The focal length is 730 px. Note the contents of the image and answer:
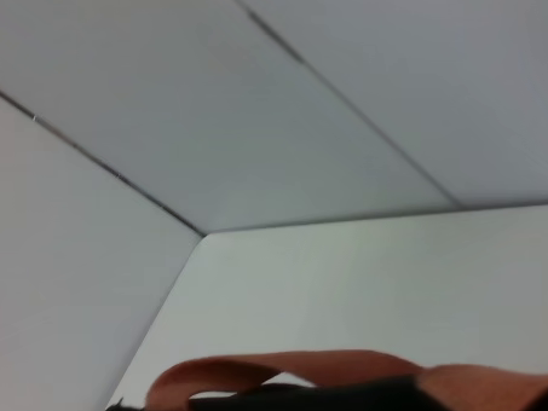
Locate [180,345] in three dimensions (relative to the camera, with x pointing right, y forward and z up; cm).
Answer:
(-9.4, 74.0, -14.1)

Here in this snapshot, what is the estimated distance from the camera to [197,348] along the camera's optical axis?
71.0 cm

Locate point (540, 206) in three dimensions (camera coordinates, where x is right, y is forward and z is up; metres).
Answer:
(0.172, 0.471, 0.000)

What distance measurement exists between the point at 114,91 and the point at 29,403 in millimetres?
347

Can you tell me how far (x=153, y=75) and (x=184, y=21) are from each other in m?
0.094

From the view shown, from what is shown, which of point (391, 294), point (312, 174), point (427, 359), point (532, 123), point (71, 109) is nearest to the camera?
point (532, 123)

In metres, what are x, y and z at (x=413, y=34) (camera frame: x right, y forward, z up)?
(0.075, 0.393, 0.092)

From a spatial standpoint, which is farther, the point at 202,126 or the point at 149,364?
the point at 149,364

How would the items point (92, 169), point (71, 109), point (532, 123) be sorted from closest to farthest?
point (532, 123) → point (71, 109) → point (92, 169)

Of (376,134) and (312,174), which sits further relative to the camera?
(312,174)

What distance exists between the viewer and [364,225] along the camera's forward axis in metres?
0.608

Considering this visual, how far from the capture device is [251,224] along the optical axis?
760 millimetres

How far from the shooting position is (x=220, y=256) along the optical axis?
79.1cm

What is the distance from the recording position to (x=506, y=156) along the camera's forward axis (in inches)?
17.69

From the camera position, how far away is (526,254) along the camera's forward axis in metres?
0.453

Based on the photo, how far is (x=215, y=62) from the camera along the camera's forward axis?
0.509 m

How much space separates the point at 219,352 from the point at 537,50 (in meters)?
0.418

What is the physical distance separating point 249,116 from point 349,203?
0.117 meters

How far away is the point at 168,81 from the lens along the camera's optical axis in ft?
1.857

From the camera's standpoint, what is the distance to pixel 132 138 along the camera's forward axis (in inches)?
27.51

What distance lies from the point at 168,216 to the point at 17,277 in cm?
17.5

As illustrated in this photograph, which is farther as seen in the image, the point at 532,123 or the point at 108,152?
the point at 108,152

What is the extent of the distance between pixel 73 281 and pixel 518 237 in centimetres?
49.2
